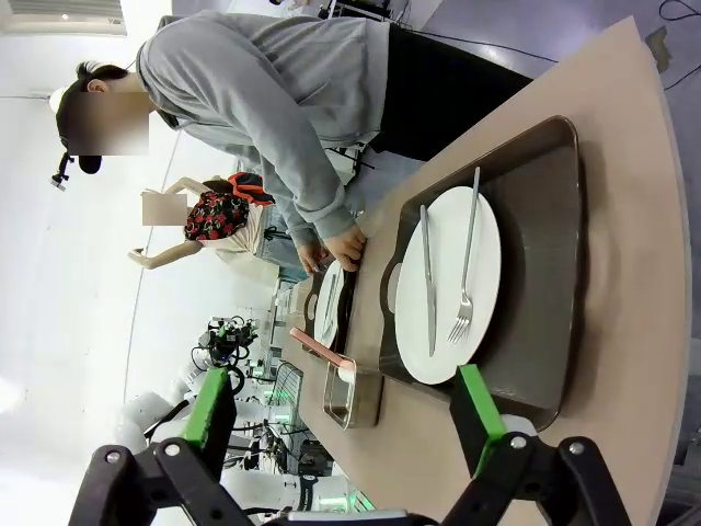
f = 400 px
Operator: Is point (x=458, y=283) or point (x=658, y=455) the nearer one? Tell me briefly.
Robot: Between point (x=458, y=283) and point (x=658, y=455), the one closer to the camera is point (x=658, y=455).
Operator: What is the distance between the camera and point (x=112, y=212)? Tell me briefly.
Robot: The z-distance from the camera to point (x=112, y=212) is 3.72 m.
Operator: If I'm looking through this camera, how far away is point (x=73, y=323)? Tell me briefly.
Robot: Relative to the camera, point (x=73, y=323) sits at a depth of 3.54 m.
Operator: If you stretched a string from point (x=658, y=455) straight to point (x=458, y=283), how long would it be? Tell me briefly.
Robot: Taking depth into account, point (x=658, y=455) and point (x=458, y=283) are 0.32 m apart.
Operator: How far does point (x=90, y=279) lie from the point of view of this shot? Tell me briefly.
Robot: The estimated depth of point (x=90, y=279) from the camera is 3.62 m.
